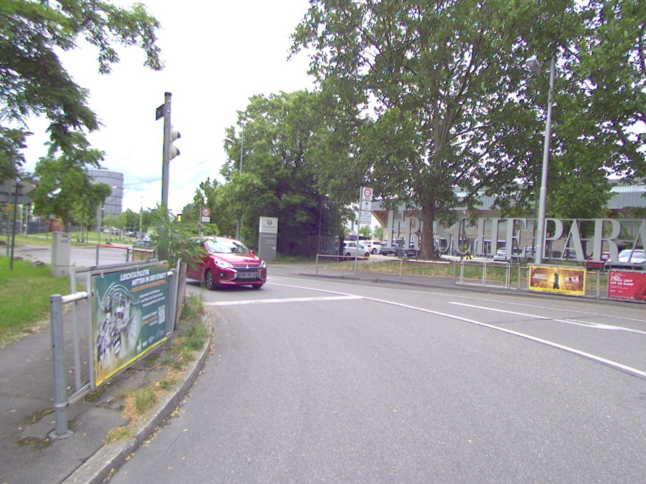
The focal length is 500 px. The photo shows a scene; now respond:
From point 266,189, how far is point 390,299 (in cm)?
2497

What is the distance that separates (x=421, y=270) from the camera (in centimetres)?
2431

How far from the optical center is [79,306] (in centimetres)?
376

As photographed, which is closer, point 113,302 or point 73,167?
point 113,302

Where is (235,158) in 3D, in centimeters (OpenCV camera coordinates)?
(-682, -626, 3860)

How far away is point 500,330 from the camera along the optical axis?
8.42m

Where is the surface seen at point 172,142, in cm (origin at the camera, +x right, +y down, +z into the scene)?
(-247, -157, 809)

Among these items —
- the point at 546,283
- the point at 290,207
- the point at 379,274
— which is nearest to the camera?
the point at 546,283

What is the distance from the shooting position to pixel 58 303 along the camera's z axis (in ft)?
11.2

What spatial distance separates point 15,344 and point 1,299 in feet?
8.05

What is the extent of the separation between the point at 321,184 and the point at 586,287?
14.4 meters

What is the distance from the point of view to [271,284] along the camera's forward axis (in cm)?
1538

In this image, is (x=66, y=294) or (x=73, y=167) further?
(x=73, y=167)

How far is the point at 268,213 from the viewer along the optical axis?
3964 centimetres

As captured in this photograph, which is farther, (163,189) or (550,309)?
(550,309)

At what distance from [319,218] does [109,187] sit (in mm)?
30224

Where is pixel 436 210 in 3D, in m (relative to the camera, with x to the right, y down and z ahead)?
(6.63, -1.81, 29.34)

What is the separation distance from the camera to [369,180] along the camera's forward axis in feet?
87.3

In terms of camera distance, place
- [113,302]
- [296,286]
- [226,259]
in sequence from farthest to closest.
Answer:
[296,286] > [226,259] > [113,302]

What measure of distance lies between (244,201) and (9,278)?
26635 millimetres

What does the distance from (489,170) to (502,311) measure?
1918 cm

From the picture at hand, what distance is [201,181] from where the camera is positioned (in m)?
49.7

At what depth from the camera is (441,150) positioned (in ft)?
85.7
